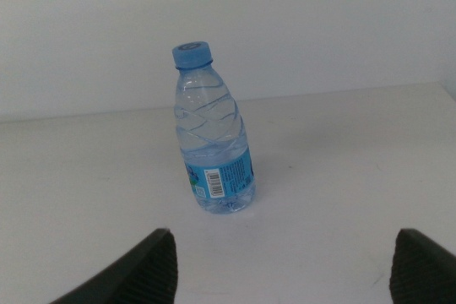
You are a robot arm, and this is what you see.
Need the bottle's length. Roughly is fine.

close to 17 cm

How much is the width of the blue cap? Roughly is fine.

roughly 3 cm

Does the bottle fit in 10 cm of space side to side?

Yes

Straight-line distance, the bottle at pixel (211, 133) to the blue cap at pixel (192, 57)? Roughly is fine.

roughly 7 cm

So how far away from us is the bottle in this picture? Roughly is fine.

Depth: 34 cm.

